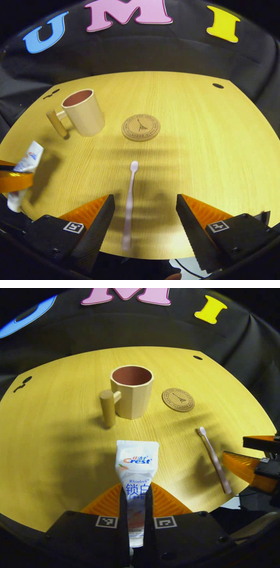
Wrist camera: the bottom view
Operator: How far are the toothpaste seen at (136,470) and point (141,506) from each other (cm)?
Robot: 4cm or so.
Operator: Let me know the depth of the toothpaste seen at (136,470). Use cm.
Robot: It's roughly 12cm from the lens.
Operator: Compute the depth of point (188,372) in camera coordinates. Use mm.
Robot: I'd estimate 401mm.
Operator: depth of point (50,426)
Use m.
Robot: Somewhere near 0.25m.
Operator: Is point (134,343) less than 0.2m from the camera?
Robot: nope
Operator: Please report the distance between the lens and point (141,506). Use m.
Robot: Estimated at 0.10m.
